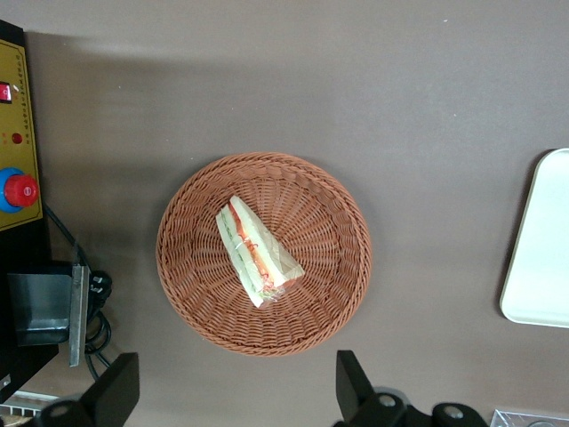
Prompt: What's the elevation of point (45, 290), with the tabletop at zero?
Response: 3.0 inches

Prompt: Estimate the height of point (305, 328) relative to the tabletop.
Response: 1.5 inches

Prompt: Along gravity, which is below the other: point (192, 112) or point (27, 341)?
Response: Point (192, 112)

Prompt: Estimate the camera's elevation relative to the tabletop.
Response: 19.6 inches

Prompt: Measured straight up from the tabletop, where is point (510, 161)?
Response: 0.0 inches

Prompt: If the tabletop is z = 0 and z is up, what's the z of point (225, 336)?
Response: 1.8 inches

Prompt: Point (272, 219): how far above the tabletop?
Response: 0.7 inches

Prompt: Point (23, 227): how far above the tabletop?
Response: 1.9 inches

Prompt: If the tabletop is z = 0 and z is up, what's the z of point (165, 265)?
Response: 2.2 inches

